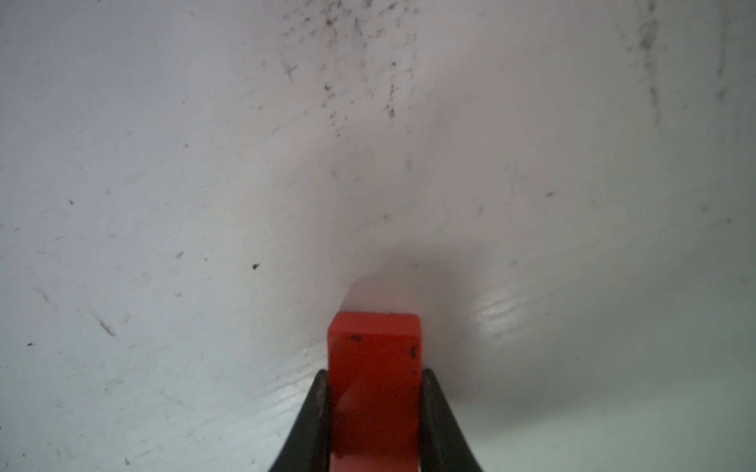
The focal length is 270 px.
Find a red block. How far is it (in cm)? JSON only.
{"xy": [374, 341], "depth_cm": 8.1}
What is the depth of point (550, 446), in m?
0.095
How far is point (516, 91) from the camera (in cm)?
8.2
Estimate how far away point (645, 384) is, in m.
0.088
